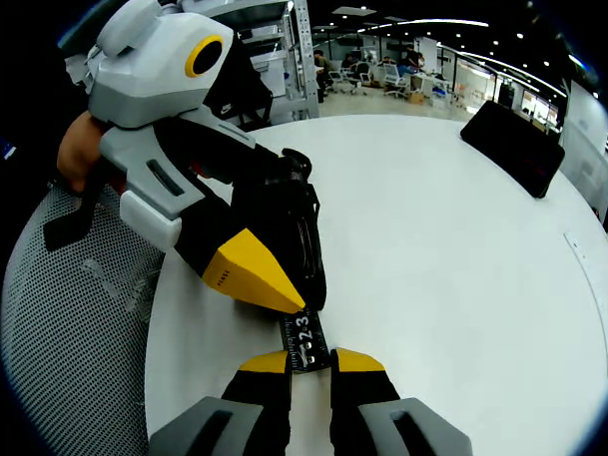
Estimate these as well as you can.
What's the depth of the spot at [371, 198] in this frame (m)? 0.20
Depth to the spot at [378, 72], please. Answer in m. 3.36
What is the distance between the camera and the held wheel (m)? not in view
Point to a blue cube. no blue cube in view
The short dark numbered blade is how far from the camera (m)? 0.11
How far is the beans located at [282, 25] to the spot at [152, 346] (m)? not in the image
